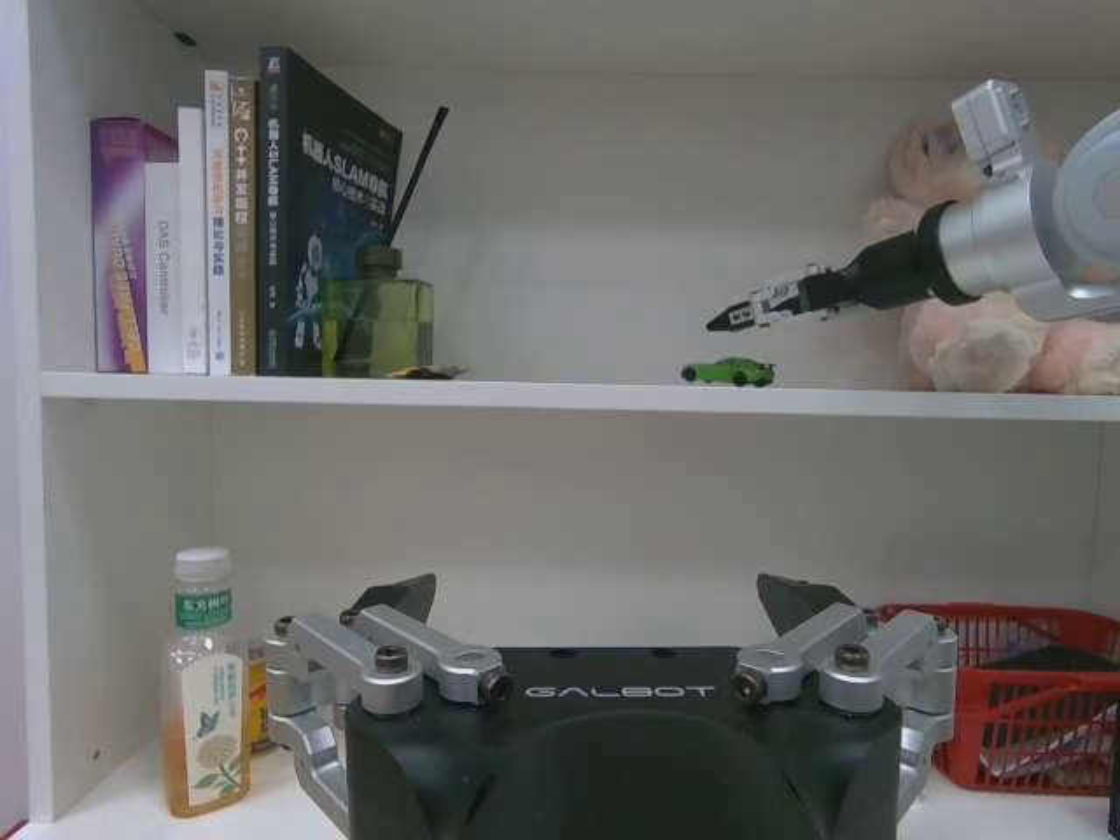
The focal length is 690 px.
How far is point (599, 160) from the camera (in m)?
0.724
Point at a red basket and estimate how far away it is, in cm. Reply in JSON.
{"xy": [1036, 730], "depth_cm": 58.3}
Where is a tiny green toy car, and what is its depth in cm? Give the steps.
Position in the image: (741, 371)
Edge pixels: (681, 371), (772, 371)
Span in the image = 772 − 681 = 91 px
Real span ≈ 7.9 cm
Distance = focal length × real span / span in the image = 690 × 7.9 / 91 = 59.9 cm
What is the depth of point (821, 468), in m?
0.745
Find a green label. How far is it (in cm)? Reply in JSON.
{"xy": [196, 611], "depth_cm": 54.0}
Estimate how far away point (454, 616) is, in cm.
76.0
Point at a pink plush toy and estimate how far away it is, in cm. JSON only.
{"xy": [982, 345], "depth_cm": 51.3}
